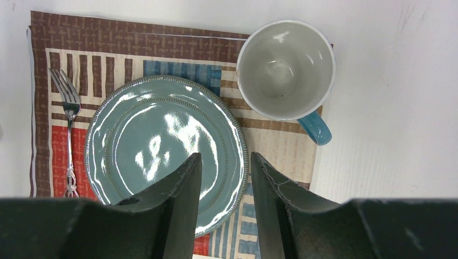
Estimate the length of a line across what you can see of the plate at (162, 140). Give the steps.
Real size ≈ 21.5 cm
Opposite edges: (91, 121), (246, 177)
Size in pixels = √((246 - 91)² + (177 - 121)²) = 165 px
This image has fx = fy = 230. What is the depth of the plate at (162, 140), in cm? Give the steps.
Depth = focal length × real size / size in pixels = 230 × 21.5 / 165 = 30.0 cm
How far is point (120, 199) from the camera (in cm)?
32.2
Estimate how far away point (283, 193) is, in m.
0.08
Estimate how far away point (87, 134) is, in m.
0.31
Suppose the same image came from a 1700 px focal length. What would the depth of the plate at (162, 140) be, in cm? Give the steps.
Depth = focal length × real size / size in pixels = 1700 × 21.5 / 165 = 221.5 cm
